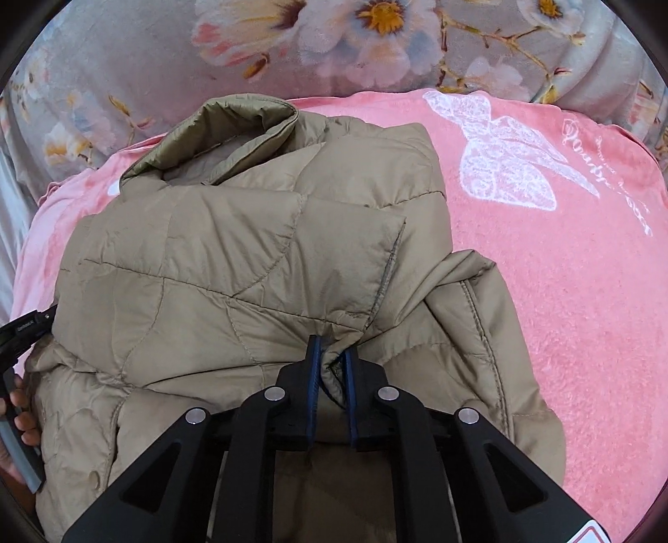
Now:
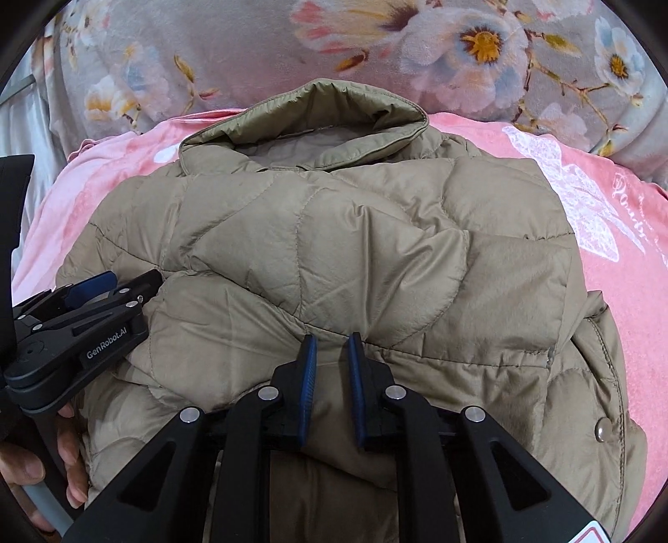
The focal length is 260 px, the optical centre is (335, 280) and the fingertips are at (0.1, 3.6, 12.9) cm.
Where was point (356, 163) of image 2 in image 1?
[232, 173]
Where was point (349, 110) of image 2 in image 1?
[239, 120]
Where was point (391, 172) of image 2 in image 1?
[255, 174]
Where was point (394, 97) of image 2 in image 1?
[265, 100]
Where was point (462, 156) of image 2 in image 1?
[335, 138]
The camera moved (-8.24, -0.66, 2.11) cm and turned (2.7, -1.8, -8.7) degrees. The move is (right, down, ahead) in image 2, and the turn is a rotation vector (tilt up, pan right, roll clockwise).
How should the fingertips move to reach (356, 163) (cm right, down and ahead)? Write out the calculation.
Match in image 1: (232, 173)
Lens distortion: too large to triangulate
Depth by eye ≈ 17.8 cm
Right of the camera ≈ 1.6 cm
Down from the camera ≈ -8.7 cm
From the fingertips = (right, down, depth) - fingertips = (1.6, -8.7, 17.8) - (0.1, 3.6, 12.9) = (1.5, -12.3, 4.9) cm
Between the fingers? no
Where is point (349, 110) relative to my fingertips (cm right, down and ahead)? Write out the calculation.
Match in image 1: (239, 120)
Lens distortion: too large to triangulate
Depth by eye ≈ 21.3 cm
Right of the camera ≈ 1.3 cm
Down from the camera ≈ -16.5 cm
From the fingertips = (right, down, depth) - fingertips = (1.3, -16.5, 21.3) - (0.1, 3.6, 12.9) = (1.2, -20.1, 8.4) cm
Between the fingers? no
